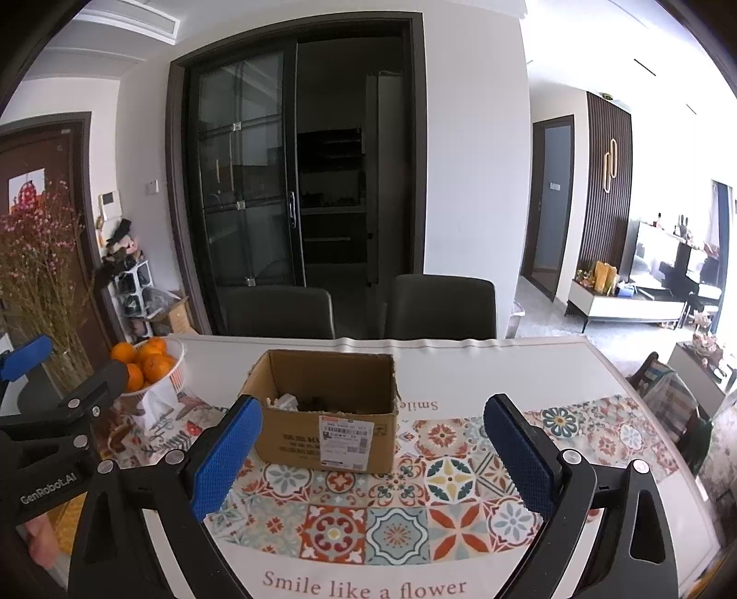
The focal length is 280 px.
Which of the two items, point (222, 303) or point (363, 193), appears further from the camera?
point (363, 193)

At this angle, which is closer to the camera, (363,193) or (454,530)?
(454,530)

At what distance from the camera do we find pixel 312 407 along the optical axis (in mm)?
549

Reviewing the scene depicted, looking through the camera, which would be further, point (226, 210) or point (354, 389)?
point (226, 210)

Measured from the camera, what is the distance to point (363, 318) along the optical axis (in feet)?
7.85

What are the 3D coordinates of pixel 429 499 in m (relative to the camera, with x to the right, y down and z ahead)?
(0.090, 0.292, 0.382)

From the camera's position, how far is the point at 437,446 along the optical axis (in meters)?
0.48

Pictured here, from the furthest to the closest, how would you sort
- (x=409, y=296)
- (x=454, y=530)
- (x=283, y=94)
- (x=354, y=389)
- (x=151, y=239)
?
1. (x=151, y=239)
2. (x=283, y=94)
3. (x=409, y=296)
4. (x=354, y=389)
5. (x=454, y=530)

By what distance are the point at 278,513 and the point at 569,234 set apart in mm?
3184

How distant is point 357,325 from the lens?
229.0cm

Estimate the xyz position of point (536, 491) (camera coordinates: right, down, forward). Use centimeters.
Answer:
(5.1, 5.4, 6.5)

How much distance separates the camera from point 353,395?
52.7cm

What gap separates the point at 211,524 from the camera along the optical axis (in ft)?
1.02

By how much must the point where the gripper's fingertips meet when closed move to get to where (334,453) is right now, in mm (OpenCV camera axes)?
(-60, 172, 271)

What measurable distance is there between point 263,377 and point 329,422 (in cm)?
18.1

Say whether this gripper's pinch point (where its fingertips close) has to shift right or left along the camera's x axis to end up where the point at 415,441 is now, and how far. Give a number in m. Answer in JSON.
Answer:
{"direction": "right", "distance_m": 0.080}

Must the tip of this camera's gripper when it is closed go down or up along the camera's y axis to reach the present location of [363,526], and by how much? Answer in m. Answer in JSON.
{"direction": "down", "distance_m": 0.278}

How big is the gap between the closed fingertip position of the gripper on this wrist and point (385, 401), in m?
0.42

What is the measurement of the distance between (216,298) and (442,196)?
1624 millimetres

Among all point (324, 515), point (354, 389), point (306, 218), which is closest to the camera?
point (324, 515)

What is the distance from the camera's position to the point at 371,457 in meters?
0.40

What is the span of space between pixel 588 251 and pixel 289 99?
9.382 feet

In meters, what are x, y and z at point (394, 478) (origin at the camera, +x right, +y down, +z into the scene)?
(0.038, 0.271, 0.423)

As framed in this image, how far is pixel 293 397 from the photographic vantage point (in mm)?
523

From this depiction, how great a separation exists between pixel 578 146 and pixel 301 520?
130.78 inches

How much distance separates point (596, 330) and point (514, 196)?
179.3 centimetres

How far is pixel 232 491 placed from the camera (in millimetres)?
377
